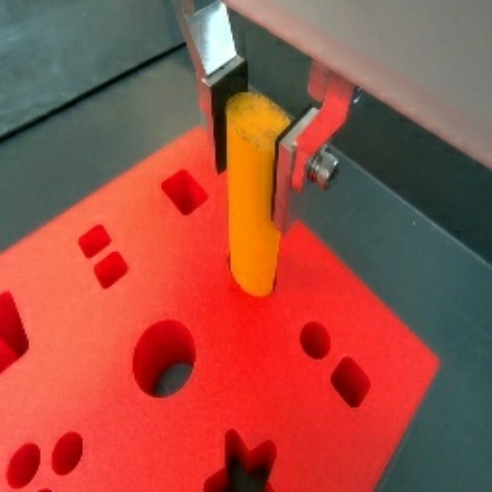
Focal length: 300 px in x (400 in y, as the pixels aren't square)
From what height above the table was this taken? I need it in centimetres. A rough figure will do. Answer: 21 cm
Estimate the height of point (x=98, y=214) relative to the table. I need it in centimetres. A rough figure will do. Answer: 5 cm
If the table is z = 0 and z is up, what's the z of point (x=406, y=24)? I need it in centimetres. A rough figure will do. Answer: 19 cm
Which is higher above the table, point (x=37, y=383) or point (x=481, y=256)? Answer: point (x=37, y=383)
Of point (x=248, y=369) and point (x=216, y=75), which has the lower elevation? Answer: point (x=248, y=369)
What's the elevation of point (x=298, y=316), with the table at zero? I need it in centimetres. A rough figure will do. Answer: 5 cm
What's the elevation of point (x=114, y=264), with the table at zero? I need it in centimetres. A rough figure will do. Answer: 4 cm
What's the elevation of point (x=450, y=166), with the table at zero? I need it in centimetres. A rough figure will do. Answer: 4 cm
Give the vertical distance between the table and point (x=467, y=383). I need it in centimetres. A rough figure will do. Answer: 0 cm
